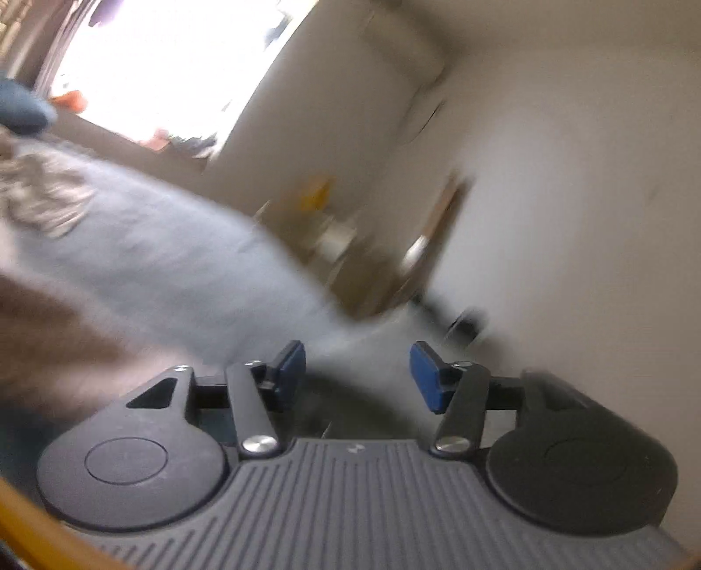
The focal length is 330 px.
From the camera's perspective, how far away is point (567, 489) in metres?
0.04

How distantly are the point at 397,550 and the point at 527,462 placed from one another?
0.03 m

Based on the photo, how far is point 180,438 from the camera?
0.06 m

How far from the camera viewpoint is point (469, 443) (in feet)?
0.21

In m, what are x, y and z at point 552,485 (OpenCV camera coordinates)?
(0.037, 0.035, 0.046)

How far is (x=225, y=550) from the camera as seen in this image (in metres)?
0.04

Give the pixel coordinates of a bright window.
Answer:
(175,66)

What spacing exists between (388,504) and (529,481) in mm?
28

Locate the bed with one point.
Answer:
(167,259)

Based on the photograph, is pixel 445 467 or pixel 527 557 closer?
pixel 527 557

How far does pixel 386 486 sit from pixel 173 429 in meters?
0.05

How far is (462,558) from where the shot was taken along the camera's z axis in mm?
36

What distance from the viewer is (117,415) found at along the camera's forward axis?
0.207ft

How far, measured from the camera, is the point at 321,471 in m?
0.06

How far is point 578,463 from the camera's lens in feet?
0.17

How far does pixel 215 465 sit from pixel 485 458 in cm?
5.6

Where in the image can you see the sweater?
[48,342]

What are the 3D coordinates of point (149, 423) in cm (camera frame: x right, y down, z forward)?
(-5.0, 3.0, 6.3)
